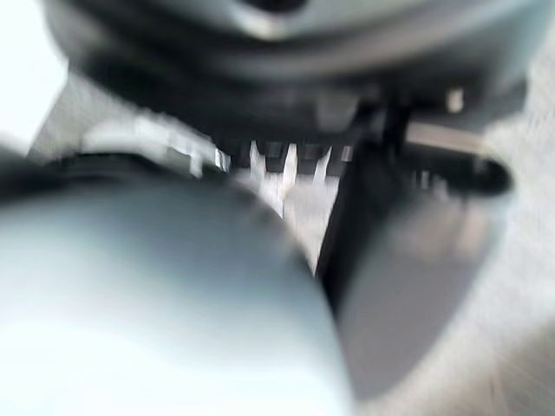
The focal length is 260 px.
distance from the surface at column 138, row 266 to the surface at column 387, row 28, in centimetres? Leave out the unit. 5.3
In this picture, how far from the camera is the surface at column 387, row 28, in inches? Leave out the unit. 1.4
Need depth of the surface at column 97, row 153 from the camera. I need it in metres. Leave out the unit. 0.066
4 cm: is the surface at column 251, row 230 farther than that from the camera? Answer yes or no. Yes
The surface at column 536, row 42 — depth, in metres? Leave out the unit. 0.036
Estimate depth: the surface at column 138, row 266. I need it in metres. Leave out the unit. 0.044
